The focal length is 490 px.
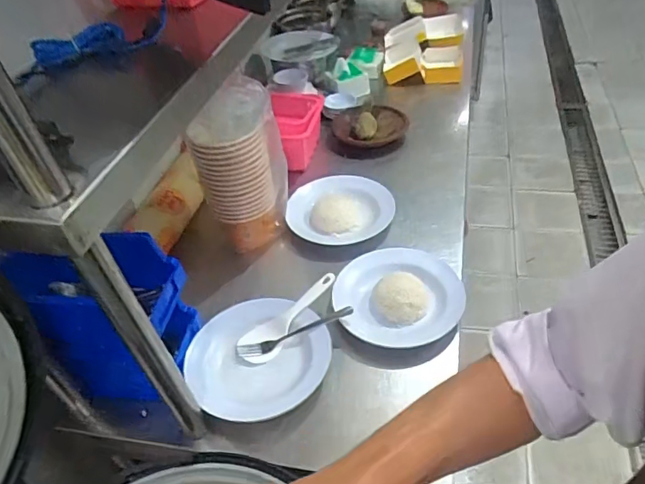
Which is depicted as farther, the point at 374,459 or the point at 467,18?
the point at 467,18

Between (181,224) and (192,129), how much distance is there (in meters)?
0.287

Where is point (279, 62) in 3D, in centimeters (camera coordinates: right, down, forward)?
(-12.4, -52.0, 147.4)

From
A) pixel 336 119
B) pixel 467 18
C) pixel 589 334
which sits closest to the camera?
pixel 589 334

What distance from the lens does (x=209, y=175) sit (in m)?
0.895

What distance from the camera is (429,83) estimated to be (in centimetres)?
150.1

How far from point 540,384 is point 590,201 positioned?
7.463 feet

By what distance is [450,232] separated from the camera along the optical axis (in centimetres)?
100.0

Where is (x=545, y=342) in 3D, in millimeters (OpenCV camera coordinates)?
(181, 82, 387)

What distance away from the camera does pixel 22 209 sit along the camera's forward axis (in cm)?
44.5

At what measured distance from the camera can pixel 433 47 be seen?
1598 mm

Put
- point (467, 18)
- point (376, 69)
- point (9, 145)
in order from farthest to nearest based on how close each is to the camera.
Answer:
1. point (467, 18)
2. point (376, 69)
3. point (9, 145)

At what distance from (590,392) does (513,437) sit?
0.101 m

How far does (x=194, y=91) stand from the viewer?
73.5 centimetres

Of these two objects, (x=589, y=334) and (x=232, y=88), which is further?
(x=232, y=88)

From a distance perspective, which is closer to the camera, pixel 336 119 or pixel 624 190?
pixel 336 119

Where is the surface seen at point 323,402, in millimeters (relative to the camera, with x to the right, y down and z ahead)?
(2, 237, 718)

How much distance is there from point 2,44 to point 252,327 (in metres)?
0.612

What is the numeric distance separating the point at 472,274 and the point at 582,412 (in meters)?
1.639

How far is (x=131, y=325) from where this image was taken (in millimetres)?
572

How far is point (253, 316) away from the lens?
83.5 cm

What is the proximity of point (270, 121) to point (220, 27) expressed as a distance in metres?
0.170

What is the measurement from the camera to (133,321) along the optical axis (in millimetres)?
573
